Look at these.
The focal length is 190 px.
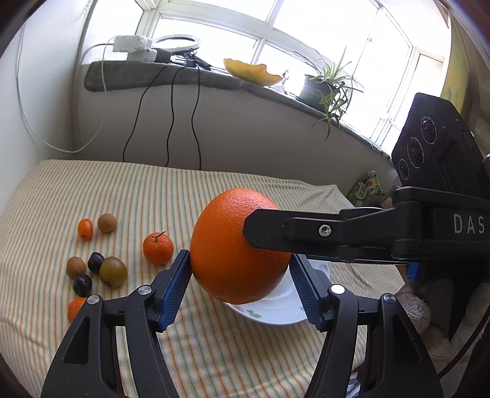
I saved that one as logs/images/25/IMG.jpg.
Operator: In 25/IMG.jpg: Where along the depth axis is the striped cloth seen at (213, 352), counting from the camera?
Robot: ~14.0 centimetres
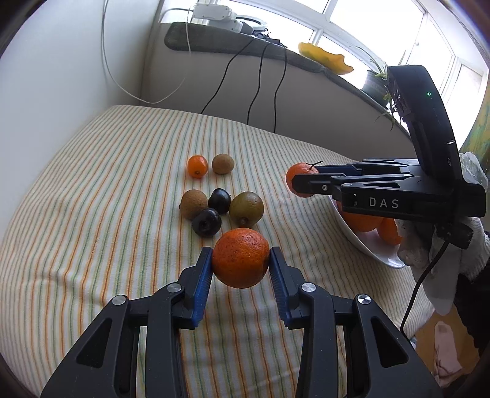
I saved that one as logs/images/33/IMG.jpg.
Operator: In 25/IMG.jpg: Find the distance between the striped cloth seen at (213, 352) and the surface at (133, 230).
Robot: ~17.8 centimetres
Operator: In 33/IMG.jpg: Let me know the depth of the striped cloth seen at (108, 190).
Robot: ~15.6 centimetres
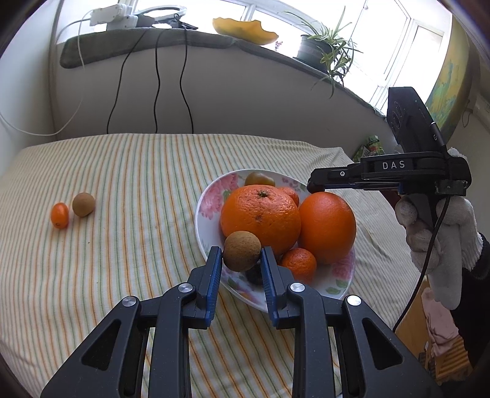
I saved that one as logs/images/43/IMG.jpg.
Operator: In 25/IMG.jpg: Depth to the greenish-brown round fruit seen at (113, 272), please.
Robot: ~14.6 centimetres
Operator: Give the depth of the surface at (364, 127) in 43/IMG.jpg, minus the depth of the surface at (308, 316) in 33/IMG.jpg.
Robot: 59.4 centimetres
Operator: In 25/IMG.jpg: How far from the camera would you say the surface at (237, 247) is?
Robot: ~8.7 centimetres
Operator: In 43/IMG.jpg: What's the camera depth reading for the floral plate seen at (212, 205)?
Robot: ~18.1 centimetres
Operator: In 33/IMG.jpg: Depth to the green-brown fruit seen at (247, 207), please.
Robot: ~16.5 centimetres
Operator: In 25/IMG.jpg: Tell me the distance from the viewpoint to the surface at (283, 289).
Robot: ~21.9 centimetres
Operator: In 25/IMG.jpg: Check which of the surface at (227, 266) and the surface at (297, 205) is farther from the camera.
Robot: the surface at (297, 205)
